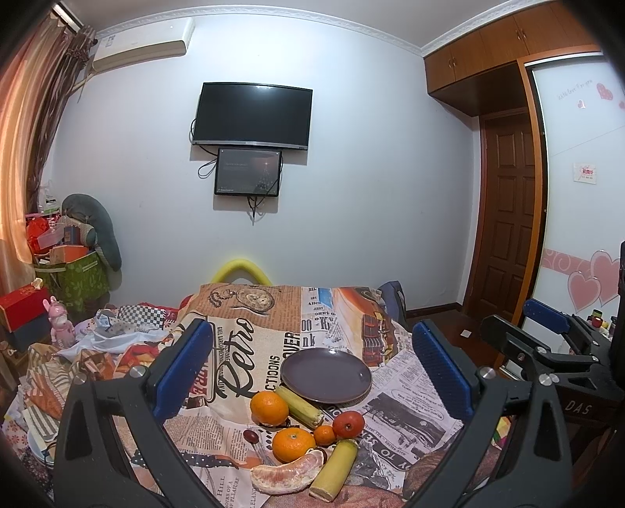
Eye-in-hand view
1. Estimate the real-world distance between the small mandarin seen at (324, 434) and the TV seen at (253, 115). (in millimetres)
Approximately 1537 millimetres.
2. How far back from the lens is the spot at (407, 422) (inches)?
Around 13.2 inches.
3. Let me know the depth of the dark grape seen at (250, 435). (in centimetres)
Around 28.5 centimetres.
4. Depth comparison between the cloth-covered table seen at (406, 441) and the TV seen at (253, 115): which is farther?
the TV
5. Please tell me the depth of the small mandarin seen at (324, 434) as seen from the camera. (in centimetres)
About 29.2 centimetres from the camera.
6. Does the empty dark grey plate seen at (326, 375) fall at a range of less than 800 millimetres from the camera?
Yes
